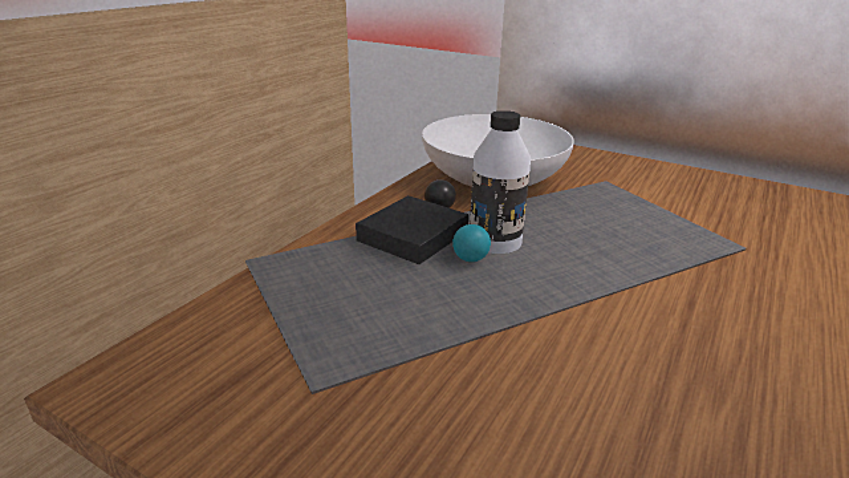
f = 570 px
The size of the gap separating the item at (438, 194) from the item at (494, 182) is 5.5 centimetres.
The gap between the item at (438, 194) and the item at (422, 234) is 1.4 centimetres.
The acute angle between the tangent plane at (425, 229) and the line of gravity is 90°.
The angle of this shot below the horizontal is 28°.
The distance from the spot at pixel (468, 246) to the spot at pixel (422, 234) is 5.6 centimetres.
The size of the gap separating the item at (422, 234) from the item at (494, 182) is 0.6 centimetres.
